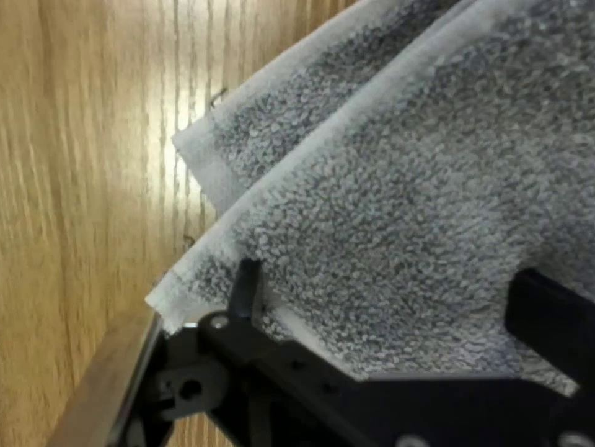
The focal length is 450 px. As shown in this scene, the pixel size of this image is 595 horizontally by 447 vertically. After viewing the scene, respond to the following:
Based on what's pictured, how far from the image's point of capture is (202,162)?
16.1 cm

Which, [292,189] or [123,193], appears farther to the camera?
[123,193]

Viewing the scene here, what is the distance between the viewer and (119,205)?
17.4 cm

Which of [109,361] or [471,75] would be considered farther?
[471,75]

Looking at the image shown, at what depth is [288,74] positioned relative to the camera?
0.145 metres

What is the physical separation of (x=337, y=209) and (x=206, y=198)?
0.165ft

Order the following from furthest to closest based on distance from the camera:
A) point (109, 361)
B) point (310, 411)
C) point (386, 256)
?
point (386, 256) → point (109, 361) → point (310, 411)

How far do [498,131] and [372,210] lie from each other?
0.046 metres

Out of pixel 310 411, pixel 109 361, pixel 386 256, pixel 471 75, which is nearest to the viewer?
pixel 310 411

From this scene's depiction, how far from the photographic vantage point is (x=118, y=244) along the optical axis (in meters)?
0.180

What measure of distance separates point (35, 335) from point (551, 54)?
223mm

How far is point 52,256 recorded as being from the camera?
0.610 ft

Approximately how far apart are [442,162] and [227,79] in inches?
2.97

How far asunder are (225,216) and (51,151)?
0.071 metres

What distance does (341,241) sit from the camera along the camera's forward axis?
156 mm

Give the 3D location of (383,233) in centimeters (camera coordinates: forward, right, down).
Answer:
(15.3, 2.9, 0.3)

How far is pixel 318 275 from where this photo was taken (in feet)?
0.525

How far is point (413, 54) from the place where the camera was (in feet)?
0.443

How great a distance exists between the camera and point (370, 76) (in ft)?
0.468

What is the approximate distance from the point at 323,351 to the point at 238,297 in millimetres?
50

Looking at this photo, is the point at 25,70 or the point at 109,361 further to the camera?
the point at 25,70

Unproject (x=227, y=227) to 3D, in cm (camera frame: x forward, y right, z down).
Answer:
(15.7, -2.4, 0.1)

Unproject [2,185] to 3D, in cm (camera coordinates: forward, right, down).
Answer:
(17.7, -11.2, -1.4)
